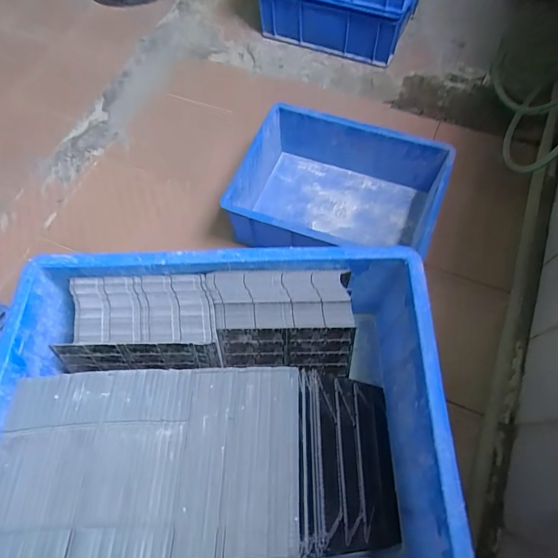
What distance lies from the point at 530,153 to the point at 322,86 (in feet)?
2.067

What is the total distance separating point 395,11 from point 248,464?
116.3 cm

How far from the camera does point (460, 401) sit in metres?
0.823

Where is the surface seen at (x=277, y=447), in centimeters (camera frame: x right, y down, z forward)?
(-0.2, 17.3, 39.8)

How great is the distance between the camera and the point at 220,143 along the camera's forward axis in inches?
49.95

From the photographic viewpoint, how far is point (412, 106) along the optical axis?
3.774ft

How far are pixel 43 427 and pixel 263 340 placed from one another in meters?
0.252

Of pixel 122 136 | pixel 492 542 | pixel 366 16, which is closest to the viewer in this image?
pixel 492 542

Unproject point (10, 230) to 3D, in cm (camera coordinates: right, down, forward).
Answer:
(-76.7, -13.8, 110.5)

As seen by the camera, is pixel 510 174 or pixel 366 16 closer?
pixel 510 174

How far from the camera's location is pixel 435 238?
3.112 feet

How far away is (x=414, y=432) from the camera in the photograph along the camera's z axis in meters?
0.413

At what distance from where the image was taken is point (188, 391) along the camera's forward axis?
422mm

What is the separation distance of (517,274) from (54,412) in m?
0.962

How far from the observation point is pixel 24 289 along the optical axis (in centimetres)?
44.1

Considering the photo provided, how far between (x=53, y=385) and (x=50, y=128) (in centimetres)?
120.9

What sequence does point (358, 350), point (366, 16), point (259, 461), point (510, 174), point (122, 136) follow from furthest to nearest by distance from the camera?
1. point (122, 136)
2. point (366, 16)
3. point (510, 174)
4. point (358, 350)
5. point (259, 461)

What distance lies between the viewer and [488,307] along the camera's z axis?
904mm

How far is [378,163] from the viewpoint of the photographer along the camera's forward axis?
1.028 m

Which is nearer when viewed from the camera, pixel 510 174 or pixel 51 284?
pixel 51 284

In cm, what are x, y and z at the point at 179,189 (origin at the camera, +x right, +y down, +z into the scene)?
(-32.1, -28.7, 124.4)

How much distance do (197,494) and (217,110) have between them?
1180mm
